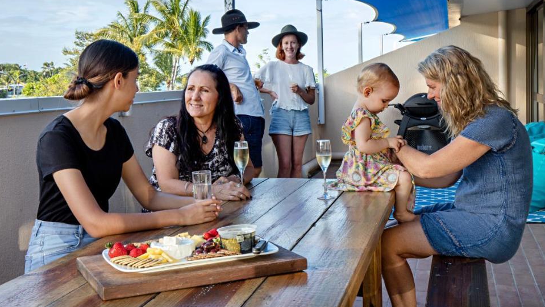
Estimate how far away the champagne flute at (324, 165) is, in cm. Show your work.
Edge pixels: (323, 139), (323, 200)
True size ≈ 25.0 cm
Size in the image = 200 − 139 = 61 px
Focal length ≈ 580 px
Depth = focal length × true size / size in the image = 580 × 25.0 / 61 = 237.7 cm
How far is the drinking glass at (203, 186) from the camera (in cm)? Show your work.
Edge pixels: (201, 170), (202, 200)
True size ≈ 9.5 cm
Size in the image = √((202 − 201)² + (200 − 170)²) = 30 px
Depth = focal length × true size / size in the image = 580 × 9.5 / 30 = 183.7 cm
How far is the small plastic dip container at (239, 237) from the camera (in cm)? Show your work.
Edge pixels: (218, 235), (255, 235)
True size ≈ 9.5 cm
Size in the image = 255 − 218 = 37 px
Depth = focal length × true size / size in the image = 580 × 9.5 / 37 = 148.9 cm
